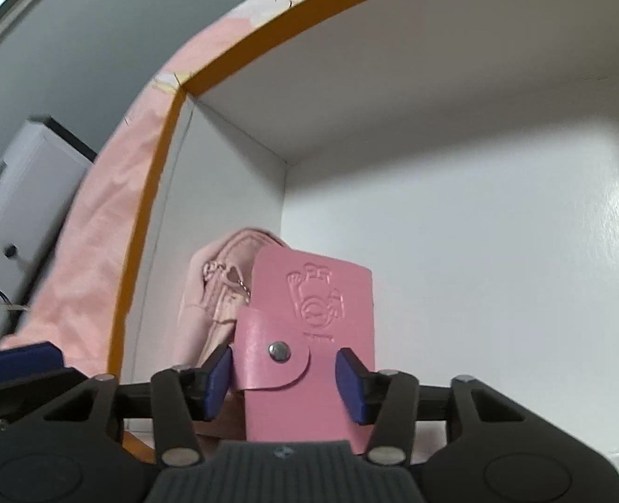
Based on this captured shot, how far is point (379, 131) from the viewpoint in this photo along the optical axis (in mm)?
242

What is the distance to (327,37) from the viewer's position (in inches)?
6.66

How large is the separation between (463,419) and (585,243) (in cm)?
13.7

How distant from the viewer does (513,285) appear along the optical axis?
157 millimetres

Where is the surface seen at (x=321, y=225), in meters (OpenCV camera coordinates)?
(0.009, -0.018, 0.245)

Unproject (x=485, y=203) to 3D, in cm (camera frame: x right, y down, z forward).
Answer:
(10.0, -2.8, 18.0)

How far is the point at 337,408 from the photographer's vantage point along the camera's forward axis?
0.139m

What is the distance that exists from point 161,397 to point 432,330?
141 millimetres

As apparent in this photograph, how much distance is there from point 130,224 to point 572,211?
0.308m

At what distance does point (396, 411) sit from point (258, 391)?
7.5cm

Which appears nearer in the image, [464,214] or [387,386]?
[387,386]

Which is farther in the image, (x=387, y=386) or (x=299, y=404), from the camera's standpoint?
(x=299, y=404)

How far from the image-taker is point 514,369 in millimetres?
142

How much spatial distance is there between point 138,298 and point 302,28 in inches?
6.78

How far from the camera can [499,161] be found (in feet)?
0.597

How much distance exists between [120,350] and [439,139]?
0.227 metres

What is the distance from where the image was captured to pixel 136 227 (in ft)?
0.575

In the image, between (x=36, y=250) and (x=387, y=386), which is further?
(x=36, y=250)

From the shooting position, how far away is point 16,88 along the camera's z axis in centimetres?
74.3

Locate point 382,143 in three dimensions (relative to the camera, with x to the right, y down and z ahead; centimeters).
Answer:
(5.2, -7.6, 23.7)

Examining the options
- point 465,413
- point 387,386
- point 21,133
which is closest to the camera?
point 465,413

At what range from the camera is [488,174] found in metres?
0.184

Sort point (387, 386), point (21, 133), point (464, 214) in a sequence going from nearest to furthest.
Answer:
point (387, 386) < point (464, 214) < point (21, 133)
